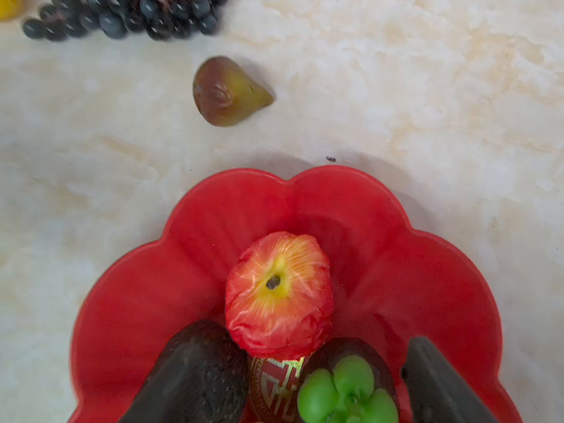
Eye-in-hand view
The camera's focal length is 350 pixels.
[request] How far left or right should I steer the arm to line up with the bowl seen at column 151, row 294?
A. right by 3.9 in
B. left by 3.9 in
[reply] B
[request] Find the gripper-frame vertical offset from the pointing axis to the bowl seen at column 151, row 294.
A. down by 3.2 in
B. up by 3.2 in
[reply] A
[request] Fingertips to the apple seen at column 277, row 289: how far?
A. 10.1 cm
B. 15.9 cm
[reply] A
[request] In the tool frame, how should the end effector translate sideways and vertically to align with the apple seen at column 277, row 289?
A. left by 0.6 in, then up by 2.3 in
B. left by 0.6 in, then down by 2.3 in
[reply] B
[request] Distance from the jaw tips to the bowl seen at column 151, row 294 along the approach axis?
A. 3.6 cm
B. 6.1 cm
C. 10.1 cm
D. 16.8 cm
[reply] C
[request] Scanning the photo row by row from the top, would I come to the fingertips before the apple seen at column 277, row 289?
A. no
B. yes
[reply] A
